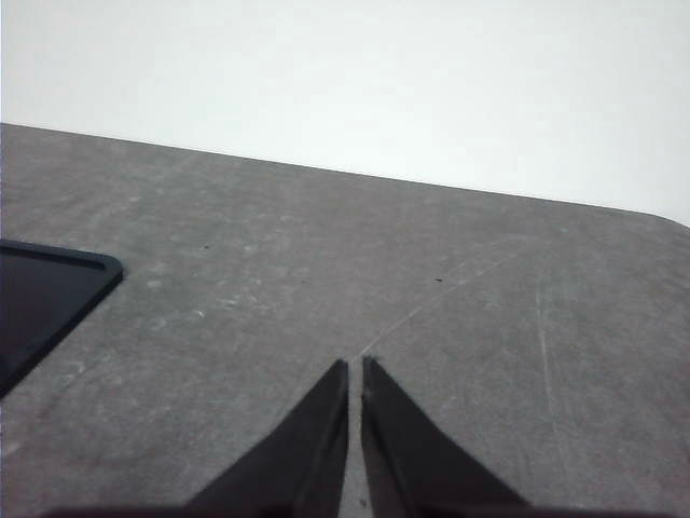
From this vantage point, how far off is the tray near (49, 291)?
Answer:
36.9cm
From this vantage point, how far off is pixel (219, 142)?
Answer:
72.8cm
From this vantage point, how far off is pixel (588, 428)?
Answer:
31.9cm
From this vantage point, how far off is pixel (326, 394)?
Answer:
10.3cm
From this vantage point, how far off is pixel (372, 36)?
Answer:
65.2cm
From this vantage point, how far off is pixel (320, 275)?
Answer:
45.0cm
